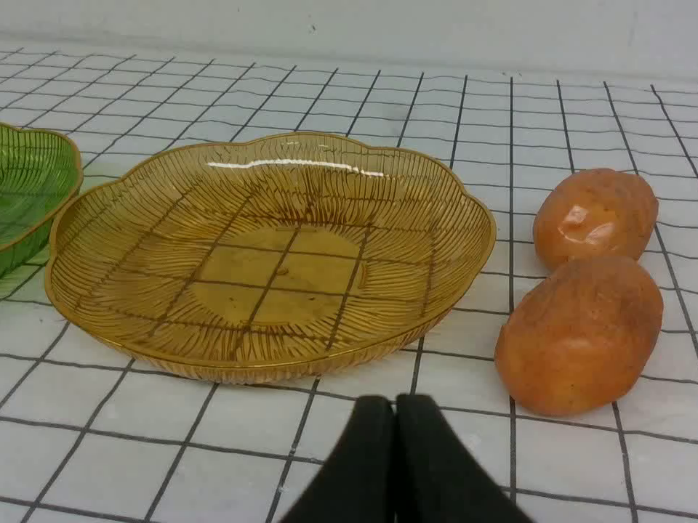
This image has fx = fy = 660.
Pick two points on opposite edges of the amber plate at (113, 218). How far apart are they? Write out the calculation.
Actual span ≈ 24.9 cm
Edges: (45, 286), (496, 230)
Span in the image = √((496 - 45)² + (286 - 230)²) = 454 px
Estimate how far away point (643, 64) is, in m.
0.72
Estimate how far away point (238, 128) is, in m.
0.62
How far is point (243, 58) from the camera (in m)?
0.79
